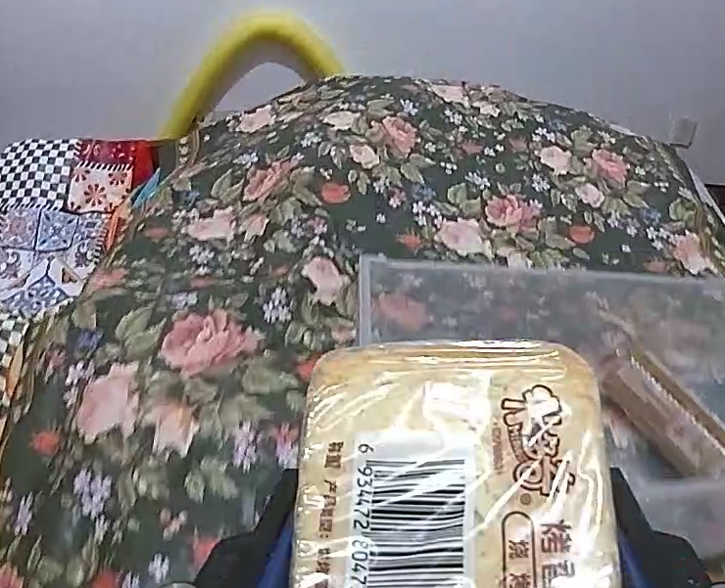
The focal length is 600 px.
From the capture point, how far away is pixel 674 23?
1.453 meters

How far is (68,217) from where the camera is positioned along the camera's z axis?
2.898 ft

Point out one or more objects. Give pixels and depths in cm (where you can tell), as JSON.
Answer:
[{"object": "pale yellow wrapped bread-slice pack", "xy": [455, 559], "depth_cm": 8.4}, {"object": "dark floral cover", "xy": [219, 402], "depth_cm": 33.0}, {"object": "clear plastic bin", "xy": [700, 402]}]

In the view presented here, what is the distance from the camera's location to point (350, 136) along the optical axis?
2.104 ft

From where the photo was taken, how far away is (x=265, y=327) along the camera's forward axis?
404 millimetres

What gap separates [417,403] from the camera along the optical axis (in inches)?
4.09

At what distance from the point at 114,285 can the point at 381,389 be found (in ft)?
1.287

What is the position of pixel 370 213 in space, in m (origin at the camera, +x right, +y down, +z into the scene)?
(0.007, -0.078, 0.582)

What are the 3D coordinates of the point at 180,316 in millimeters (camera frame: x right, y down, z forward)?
(-122, 14, 391)

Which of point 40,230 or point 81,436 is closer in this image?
point 81,436

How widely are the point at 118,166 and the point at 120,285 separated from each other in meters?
0.559

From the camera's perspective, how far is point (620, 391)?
323 millimetres

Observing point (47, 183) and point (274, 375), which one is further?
point (47, 183)

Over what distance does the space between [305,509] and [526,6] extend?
1.611 meters

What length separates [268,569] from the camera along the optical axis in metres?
0.085

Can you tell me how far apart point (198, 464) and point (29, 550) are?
0.397 feet

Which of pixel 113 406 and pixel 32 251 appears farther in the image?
pixel 32 251

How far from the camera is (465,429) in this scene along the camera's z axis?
9.9 centimetres
